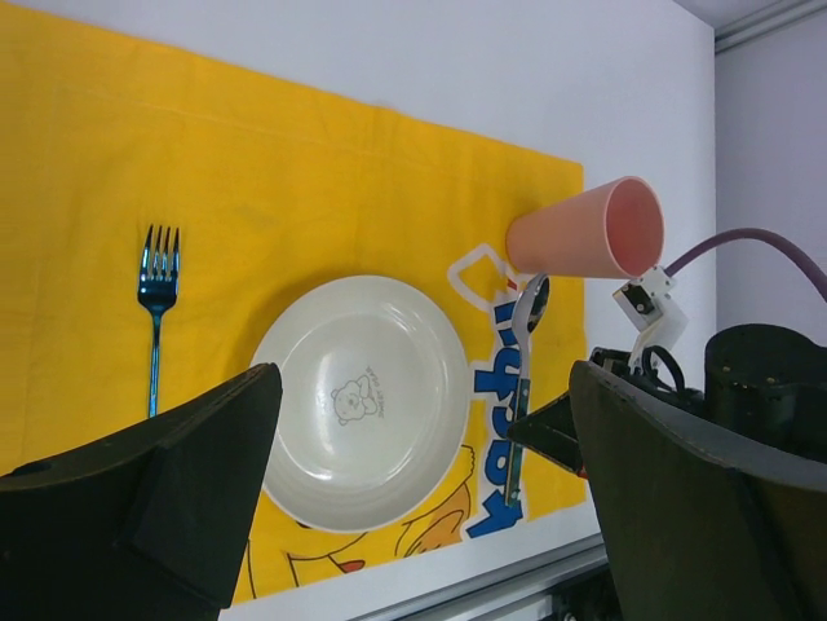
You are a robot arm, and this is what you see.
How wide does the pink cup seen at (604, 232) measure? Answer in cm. roughly 7.3 cm
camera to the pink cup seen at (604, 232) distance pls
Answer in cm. roughly 40.2 cm
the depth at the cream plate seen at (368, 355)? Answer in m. roughly 0.419 m
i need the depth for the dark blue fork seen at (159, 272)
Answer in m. roughly 0.336 m
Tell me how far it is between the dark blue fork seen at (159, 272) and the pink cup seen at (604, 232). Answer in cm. roughly 33.0 cm
